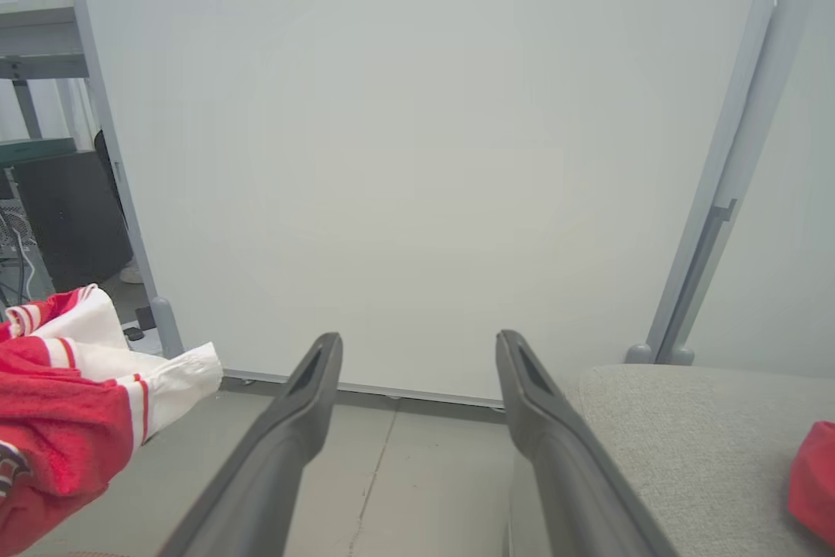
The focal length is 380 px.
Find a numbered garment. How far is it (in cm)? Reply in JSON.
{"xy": [44, 401], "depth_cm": 18.3}
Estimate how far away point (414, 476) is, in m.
0.660
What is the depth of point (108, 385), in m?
0.205
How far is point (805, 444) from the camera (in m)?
0.234
